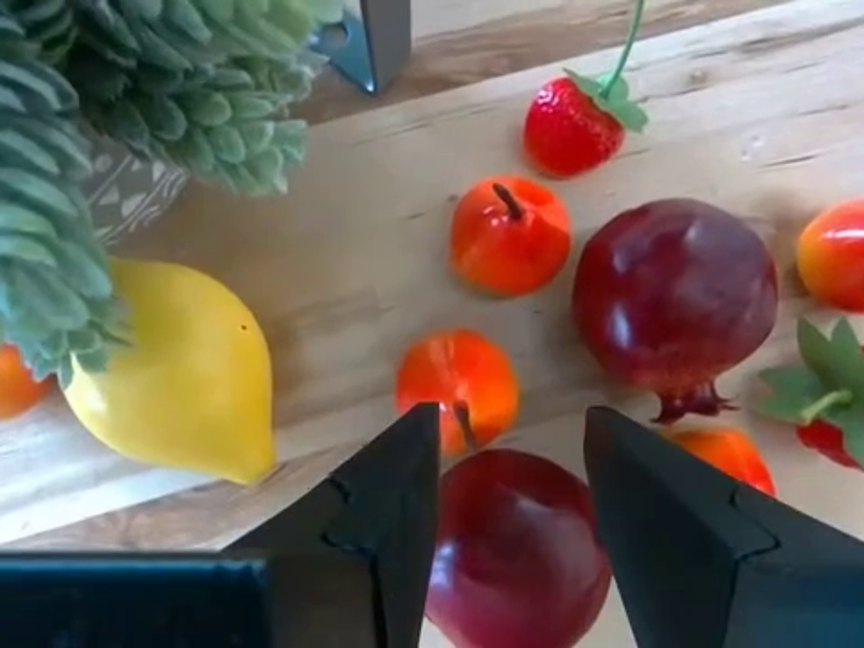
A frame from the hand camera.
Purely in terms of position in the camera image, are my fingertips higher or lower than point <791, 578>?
higher

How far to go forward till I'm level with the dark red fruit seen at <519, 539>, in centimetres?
about 0.9 cm

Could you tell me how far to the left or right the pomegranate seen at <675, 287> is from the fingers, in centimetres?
3.9 cm right

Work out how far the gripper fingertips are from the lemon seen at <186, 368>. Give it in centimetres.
about 7.6 cm

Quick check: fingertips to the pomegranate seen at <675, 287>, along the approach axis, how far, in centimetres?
about 3.1 cm

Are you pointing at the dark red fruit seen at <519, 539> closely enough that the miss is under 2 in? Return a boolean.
true

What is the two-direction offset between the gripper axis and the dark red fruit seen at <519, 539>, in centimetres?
0.4 cm right; 3.3 cm down

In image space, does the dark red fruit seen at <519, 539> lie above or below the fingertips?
below

